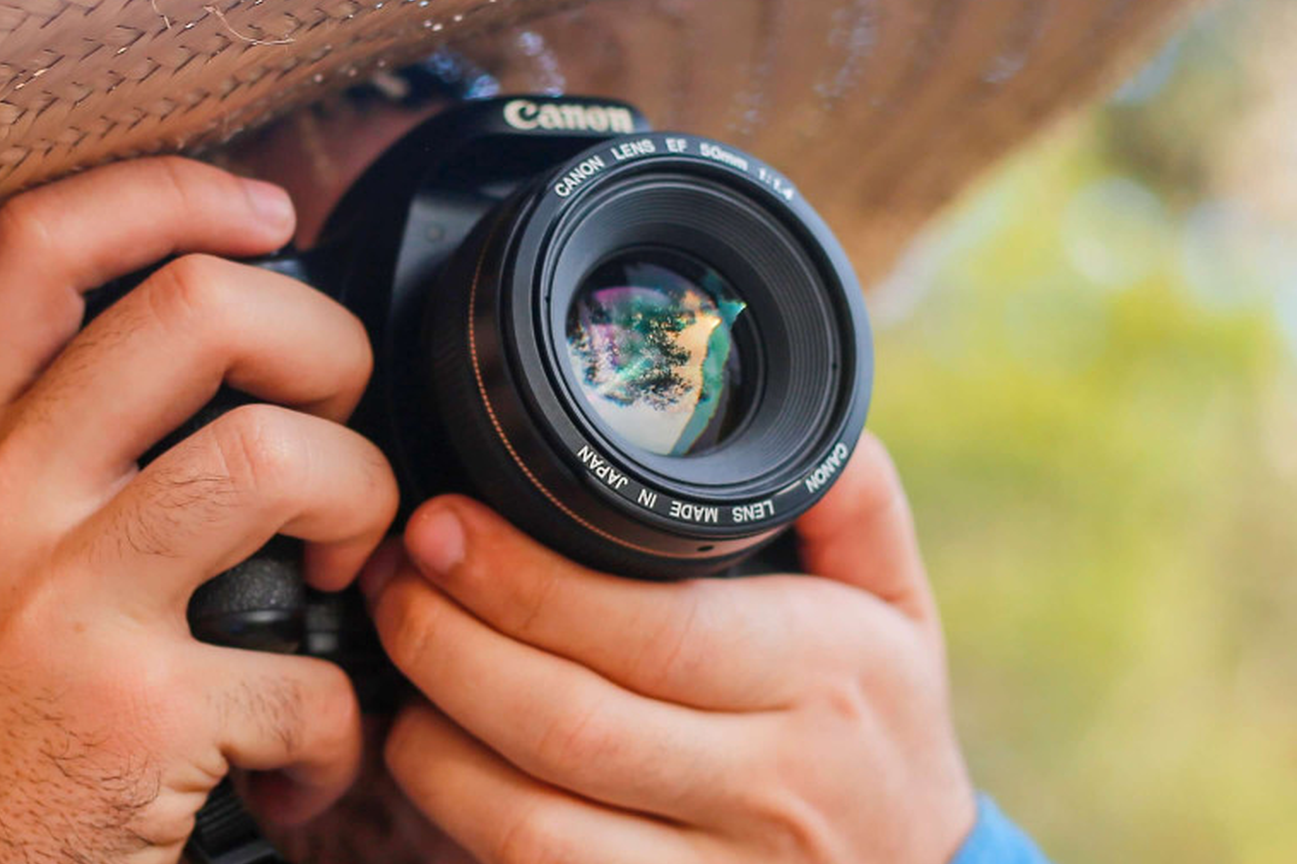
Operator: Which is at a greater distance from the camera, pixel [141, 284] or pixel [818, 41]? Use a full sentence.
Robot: Of pixel [141, 284] and pixel [818, 41], the one sitting further away is pixel [818, 41].
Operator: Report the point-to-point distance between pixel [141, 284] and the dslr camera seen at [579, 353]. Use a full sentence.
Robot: Pixel [141, 284] and the dslr camera seen at [579, 353] sit about 8.5 centimetres from each other.
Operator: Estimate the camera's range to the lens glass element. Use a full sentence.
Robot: In camera coordinates, the lens glass element has a depth of 47.6 centimetres.
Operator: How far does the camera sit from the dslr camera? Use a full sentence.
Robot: The photo places the dslr camera at a depth of 46.6 centimetres.
